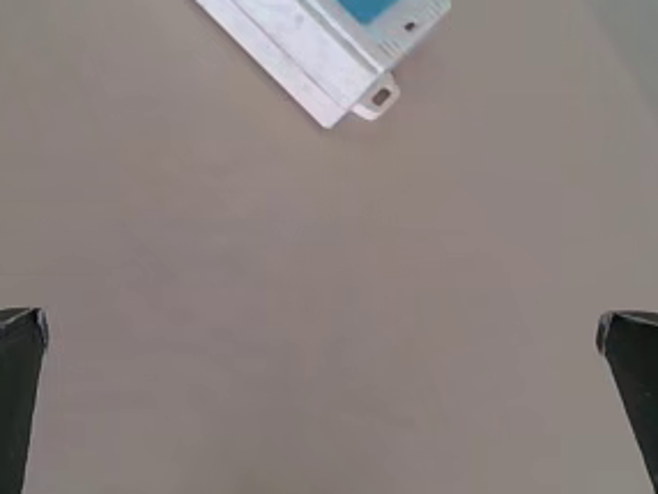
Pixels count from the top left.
Operator: In this picture, how far from the camera is the spot at (643, 180)?
1: 11.6 cm
2: 68.2 cm
3: 21.0 cm
4: 37.8 cm
Robot: 4
Operator: In this picture, how far from the camera is the spot at (235, 276)?
1: 51.0 cm
2: 26.7 cm
Robot: 2
Operator: In this picture, how far from the camera is the spot at (31, 90)?
1: 14.0 cm
2: 25.6 cm
Robot: 2
